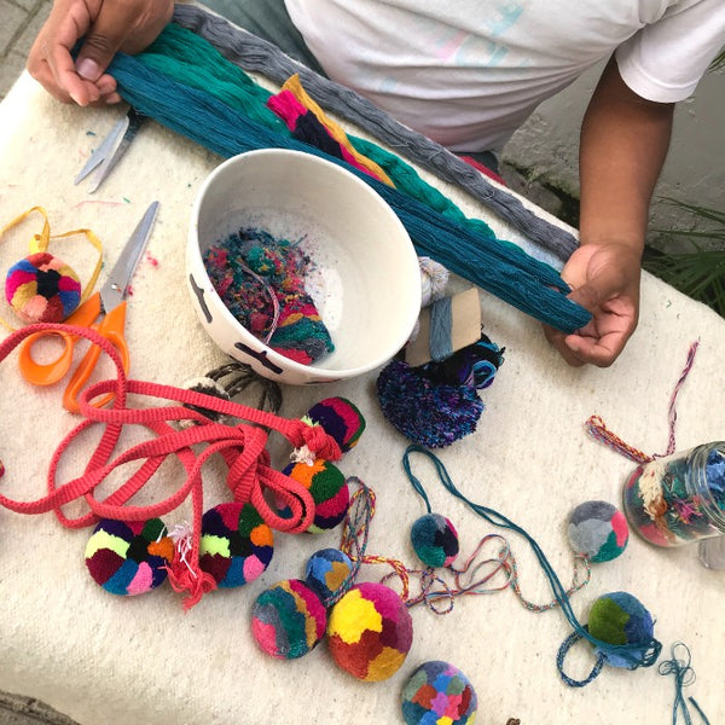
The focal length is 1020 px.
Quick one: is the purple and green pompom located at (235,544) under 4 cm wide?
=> no
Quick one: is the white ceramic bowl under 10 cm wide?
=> no
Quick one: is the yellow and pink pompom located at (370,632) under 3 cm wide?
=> no
